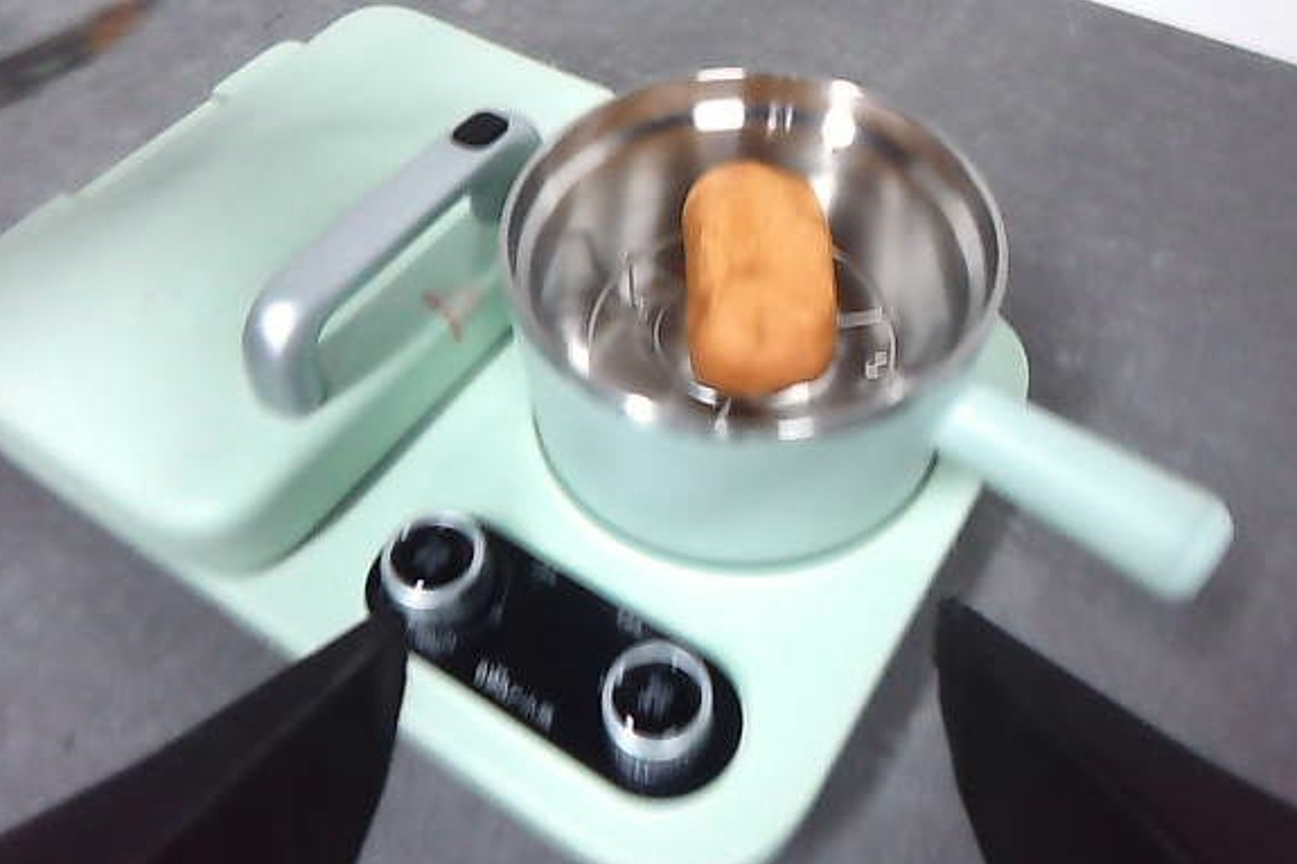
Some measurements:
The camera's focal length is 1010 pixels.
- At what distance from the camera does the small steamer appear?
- 11.5 in
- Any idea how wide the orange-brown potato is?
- 1.9 in
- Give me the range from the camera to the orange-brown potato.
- 12.2 in
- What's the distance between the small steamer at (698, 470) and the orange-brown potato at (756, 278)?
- 2.5 in
